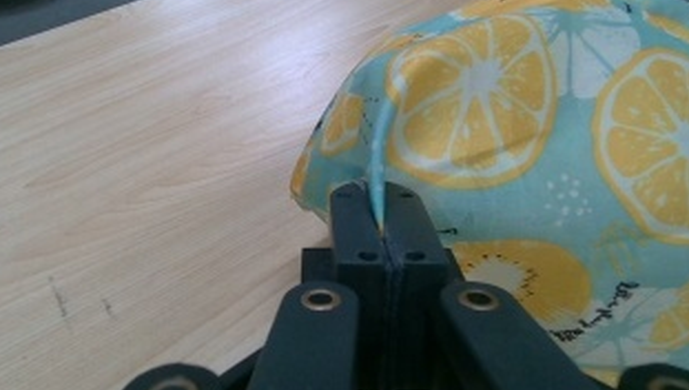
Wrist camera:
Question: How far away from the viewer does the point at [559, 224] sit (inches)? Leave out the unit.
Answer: 5.1

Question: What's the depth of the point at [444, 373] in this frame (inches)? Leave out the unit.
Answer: 3.0

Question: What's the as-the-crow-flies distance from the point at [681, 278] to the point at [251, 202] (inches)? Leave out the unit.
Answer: 9.0

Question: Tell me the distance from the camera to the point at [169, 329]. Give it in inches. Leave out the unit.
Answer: 9.8

